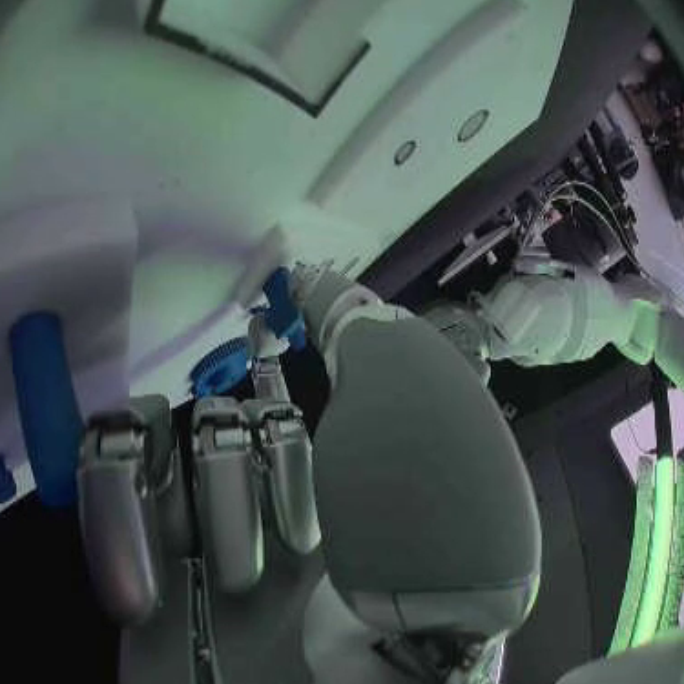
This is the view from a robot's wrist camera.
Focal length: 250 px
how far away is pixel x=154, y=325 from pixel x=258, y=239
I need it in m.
0.060 metres

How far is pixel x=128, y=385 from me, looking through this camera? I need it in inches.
4.6 inches

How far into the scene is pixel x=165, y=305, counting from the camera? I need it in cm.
9.2 centimetres

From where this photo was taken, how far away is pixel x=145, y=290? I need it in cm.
7.6 centimetres

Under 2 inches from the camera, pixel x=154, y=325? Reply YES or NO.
NO

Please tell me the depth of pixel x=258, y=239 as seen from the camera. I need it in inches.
4.1 inches

